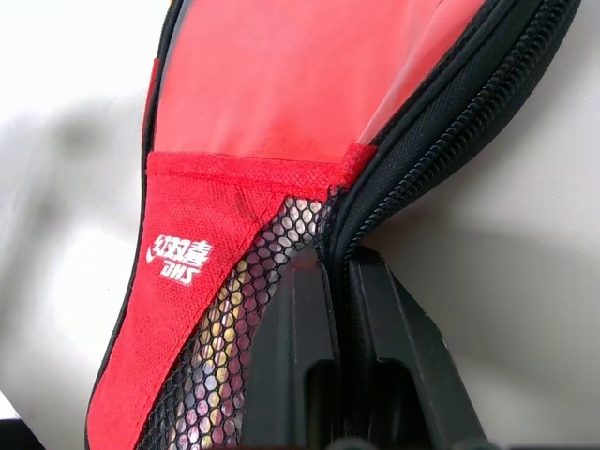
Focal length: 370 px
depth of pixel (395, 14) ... 0.099m
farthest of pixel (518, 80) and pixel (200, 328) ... pixel (200, 328)
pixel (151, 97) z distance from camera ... 0.169m
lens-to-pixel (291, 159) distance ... 0.113m
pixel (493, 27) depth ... 0.073m
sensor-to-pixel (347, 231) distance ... 0.082m
